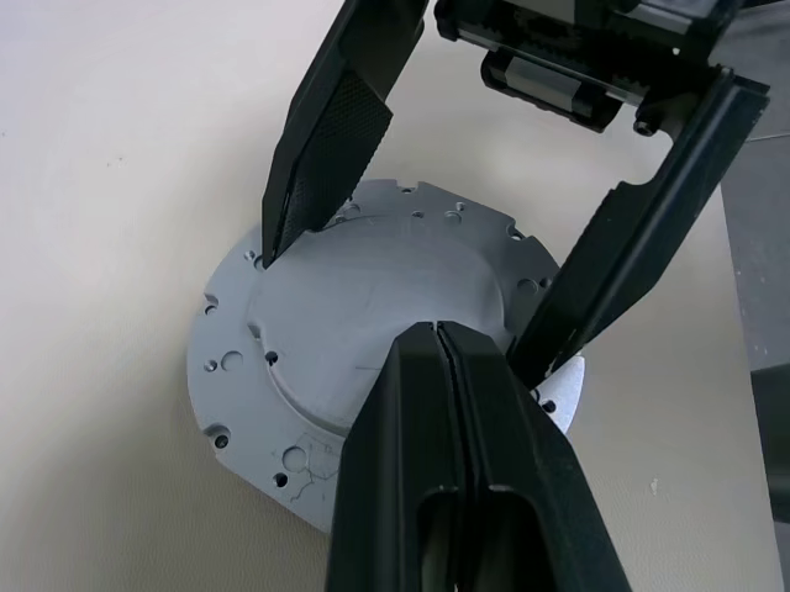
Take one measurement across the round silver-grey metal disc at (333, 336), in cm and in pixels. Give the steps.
Actual span ≈ 8.7 cm
Endpoints: (216, 455), (467, 200)
Span in pixels = √((467 - 216)² + (455 - 200)²) = 358 px
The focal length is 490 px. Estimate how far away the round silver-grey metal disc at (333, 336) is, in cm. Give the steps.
Depth = focal length × actual span / span in pixels = 490 × 8.7 / 358 = 11.9 cm
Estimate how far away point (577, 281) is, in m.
0.090
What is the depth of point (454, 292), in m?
0.117
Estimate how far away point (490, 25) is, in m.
0.110
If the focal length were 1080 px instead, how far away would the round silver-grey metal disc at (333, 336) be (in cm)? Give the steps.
Depth = focal length × actual span / span in pixels = 1080 × 8.7 / 358 = 26.2 cm
